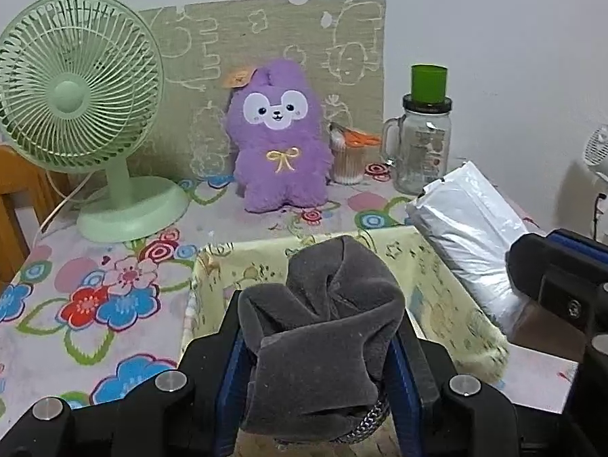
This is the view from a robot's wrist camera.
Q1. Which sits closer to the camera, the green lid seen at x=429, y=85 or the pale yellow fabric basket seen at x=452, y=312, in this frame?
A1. The pale yellow fabric basket is the nearer one.

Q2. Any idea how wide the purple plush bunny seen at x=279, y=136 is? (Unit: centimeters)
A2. Just about 12.2 cm.

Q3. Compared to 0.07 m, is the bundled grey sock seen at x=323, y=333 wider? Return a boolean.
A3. false

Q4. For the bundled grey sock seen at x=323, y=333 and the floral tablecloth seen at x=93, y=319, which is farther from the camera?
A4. The floral tablecloth is further away.

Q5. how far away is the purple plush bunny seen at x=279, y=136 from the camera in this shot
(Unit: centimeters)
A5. Roughly 55.6 cm from the viewpoint.

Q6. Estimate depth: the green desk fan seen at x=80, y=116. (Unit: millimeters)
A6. About 394 mm from the camera.

